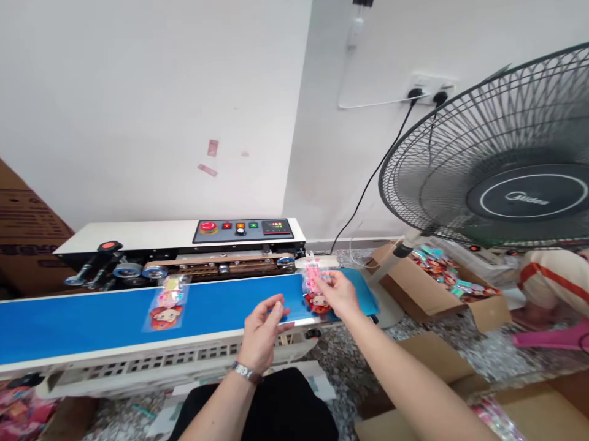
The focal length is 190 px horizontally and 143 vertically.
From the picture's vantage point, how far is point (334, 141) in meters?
0.683

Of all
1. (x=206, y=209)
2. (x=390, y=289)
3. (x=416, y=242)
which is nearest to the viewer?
(x=206, y=209)

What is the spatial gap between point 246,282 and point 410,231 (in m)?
0.529

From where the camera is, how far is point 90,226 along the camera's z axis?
0.452 metres

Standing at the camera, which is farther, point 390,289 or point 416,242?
point 390,289

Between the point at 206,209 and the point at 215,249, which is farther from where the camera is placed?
the point at 206,209

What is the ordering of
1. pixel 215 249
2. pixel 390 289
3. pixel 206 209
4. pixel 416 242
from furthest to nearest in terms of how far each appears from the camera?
1. pixel 390 289
2. pixel 416 242
3. pixel 206 209
4. pixel 215 249

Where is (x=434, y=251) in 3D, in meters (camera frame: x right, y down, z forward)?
(0.659, 0.193, 0.941)

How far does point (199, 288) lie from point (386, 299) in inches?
33.59

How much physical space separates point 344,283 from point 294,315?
6.93 inches

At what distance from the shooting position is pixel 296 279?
0.494 metres

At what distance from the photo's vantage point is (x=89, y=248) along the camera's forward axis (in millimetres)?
370

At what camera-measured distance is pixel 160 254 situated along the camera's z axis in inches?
17.74

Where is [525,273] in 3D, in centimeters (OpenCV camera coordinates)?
(98.1, 30.0, 86.5)

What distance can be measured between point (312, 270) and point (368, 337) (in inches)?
7.56

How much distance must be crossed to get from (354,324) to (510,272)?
1.132 metres

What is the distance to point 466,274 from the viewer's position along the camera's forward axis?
92.3 centimetres

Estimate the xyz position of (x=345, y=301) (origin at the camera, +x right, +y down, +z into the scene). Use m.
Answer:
(0.094, 0.203, 0.367)

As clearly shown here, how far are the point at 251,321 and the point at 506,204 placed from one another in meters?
0.499

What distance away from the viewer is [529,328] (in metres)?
0.915

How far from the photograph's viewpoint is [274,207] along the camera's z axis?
622 mm

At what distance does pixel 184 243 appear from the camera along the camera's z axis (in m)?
0.451
